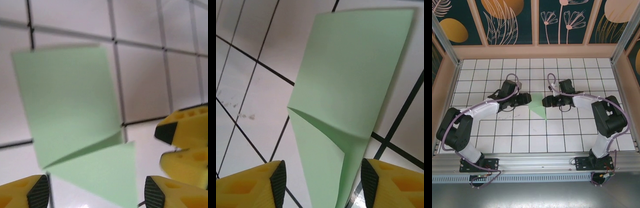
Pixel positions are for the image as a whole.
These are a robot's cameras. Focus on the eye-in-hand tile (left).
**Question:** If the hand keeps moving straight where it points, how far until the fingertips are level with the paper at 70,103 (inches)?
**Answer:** 4.1

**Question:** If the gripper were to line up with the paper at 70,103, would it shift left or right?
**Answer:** left

